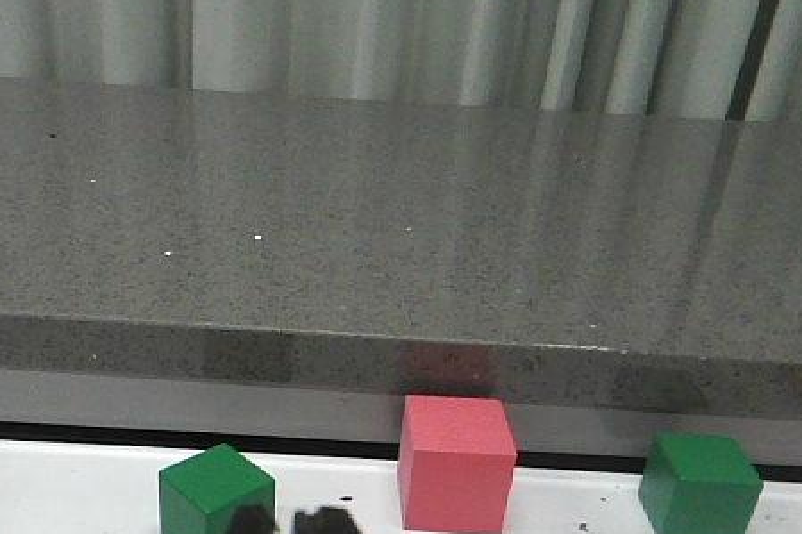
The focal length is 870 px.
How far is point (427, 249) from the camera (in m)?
0.67
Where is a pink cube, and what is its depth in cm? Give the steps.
Pixel: (456, 445)
Edge pixels: (452, 530), (460, 398)
Span in pixels = sqrt((460 - 452)**2 + (530 - 398)**2) = 132 px
Real span ~ 8.0 cm
Distance from the camera = focal length * real span / span in pixels = 870 * 8.0 / 132 = 52.7 cm
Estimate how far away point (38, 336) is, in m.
0.55
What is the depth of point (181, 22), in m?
1.09
